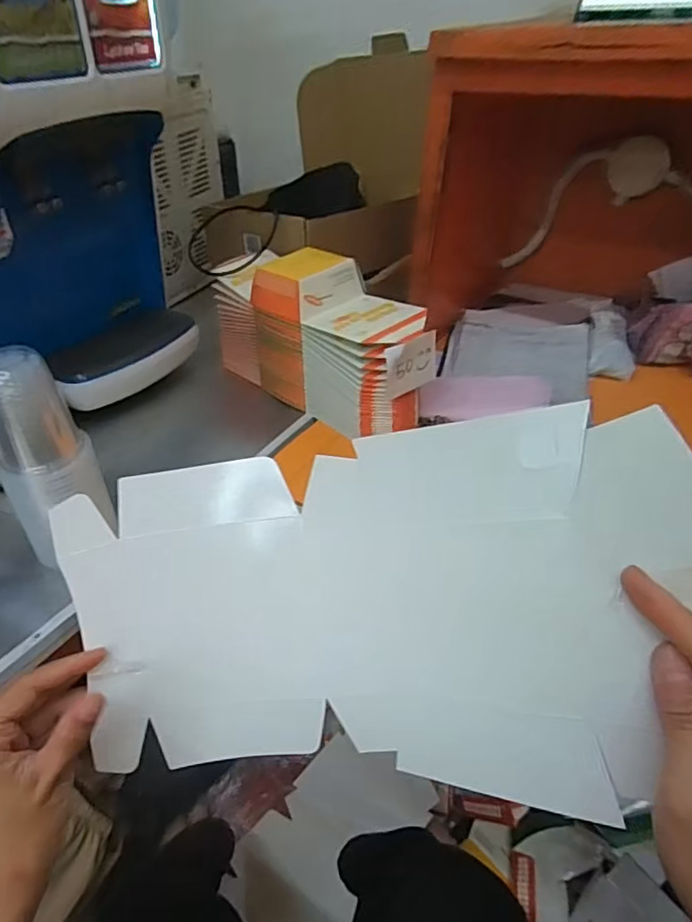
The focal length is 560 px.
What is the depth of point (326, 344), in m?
0.696
